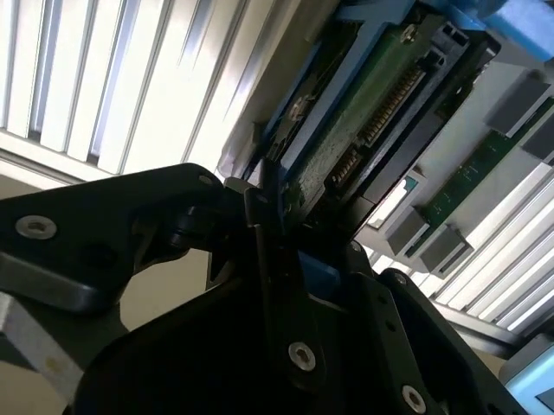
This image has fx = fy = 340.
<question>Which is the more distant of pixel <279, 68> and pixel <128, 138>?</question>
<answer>pixel <128, 138></answer>
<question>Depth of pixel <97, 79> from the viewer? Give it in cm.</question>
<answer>22.2 cm</answer>
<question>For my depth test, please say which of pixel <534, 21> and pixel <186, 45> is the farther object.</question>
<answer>pixel <186, 45></answer>
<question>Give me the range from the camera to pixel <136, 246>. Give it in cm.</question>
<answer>8.9 cm</answer>
